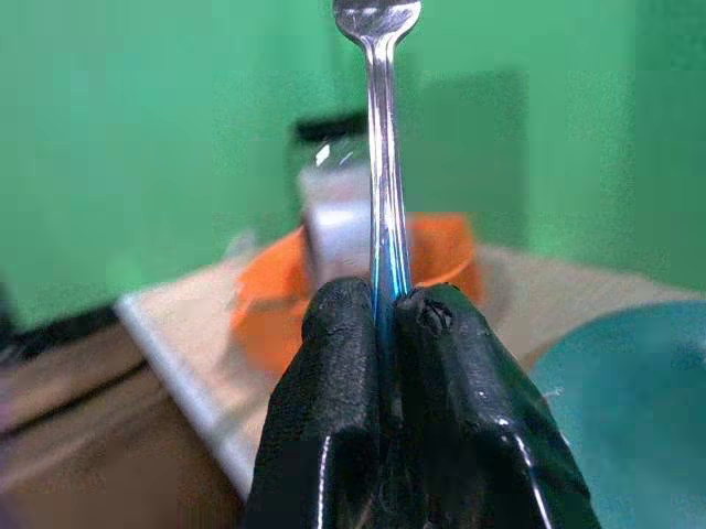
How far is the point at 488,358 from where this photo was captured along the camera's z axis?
0.065m

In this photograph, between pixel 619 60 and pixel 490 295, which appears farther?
pixel 490 295

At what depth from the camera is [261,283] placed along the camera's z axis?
14.64 inches

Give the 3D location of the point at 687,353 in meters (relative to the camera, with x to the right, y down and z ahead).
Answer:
(0.193, 0.051, 0.260)

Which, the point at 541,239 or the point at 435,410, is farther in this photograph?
the point at 541,239

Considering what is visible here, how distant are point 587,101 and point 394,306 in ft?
1.095

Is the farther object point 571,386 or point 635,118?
point 635,118

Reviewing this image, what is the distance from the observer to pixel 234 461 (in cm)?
26.8

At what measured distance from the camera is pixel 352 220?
1.157 feet

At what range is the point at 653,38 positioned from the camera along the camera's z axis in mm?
297

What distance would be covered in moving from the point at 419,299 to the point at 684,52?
32.0 centimetres

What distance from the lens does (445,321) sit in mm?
72

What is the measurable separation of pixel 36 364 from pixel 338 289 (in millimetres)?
849

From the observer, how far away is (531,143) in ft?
1.292

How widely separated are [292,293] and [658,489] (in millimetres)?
276

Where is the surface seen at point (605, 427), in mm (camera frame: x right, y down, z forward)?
(131, 85, 235)

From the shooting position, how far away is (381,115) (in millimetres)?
114

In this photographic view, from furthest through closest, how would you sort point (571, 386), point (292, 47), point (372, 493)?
point (292, 47) > point (571, 386) > point (372, 493)

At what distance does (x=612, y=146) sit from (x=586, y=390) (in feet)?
0.645

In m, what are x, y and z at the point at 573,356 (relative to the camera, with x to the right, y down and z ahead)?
(0.131, 0.055, 0.270)

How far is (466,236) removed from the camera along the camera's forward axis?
36.3cm

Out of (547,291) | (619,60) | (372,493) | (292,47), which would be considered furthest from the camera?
(292,47)

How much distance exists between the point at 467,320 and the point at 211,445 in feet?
0.862
